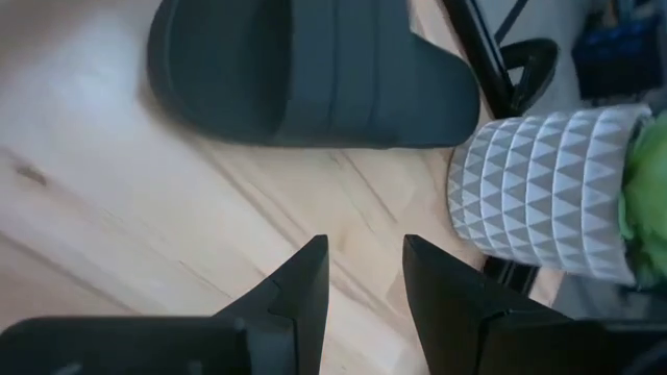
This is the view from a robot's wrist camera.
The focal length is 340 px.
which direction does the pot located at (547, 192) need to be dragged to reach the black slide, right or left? left
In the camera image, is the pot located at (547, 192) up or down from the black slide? down
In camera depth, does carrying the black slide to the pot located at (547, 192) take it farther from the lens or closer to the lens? farther
